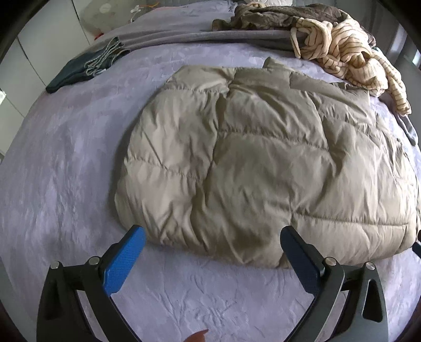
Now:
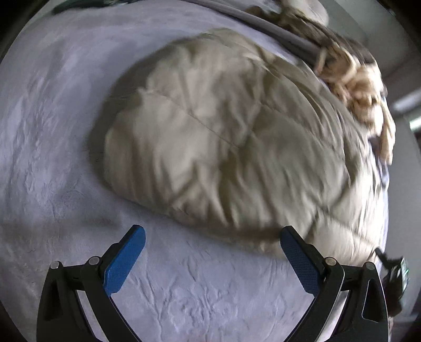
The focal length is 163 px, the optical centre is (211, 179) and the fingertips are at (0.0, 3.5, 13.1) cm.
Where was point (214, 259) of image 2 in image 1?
[216, 274]
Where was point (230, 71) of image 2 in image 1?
[187, 114]
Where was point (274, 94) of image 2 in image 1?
[226, 118]
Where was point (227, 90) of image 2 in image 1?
[189, 132]
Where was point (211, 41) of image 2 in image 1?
[168, 91]
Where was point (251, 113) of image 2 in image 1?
[211, 145]
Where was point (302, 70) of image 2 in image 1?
[267, 68]
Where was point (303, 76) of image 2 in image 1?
[268, 75]
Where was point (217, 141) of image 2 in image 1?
[187, 181]
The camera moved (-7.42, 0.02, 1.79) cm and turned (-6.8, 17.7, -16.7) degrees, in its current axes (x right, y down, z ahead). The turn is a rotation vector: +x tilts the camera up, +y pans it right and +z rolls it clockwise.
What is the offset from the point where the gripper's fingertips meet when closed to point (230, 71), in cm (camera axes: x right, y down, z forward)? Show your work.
In image 1: (187, 114)
Lens distortion: significant, but it mostly cancels in the depth
Without the rotation = (187, 114) rotated by (6.8, -17.7, 16.7) degrees = (156, 71)
Disparity in x = 156 - 230 = -74 px
Pixels from centre = 156 - 211 = -55 px
Depth = (focal length * move right - pixels from centre * move ahead) / disparity = (163 * (-7.42) - (-55) * 1.79) / (-74) = (-1209.46 - (-98.45)) / (-74) = -1111.01 / (-74) = 15.0 cm
Right of the camera ~ 2.1 cm
Down from the camera ~ -11.8 cm
From the fingertips = (right, down, depth) - fingertips = (2.1, -11.8, 15.0) - (0.0, 3.5, 13.1) = (2.1, -15.3, 1.9) cm
Between the fingers? no
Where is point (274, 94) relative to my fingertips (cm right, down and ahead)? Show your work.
In image 1: (226, 118)
Lens distortion: too large to triangulate
Depth ~ 14.0 cm
Right of the camera ~ 6.3 cm
Down from the camera ~ -8.6 cm
From the fingertips = (right, down, depth) - fingertips = (6.3, -8.6, 14.0) - (0.0, 3.5, 13.1) = (6.3, -12.1, 0.9) cm
Between the fingers? no
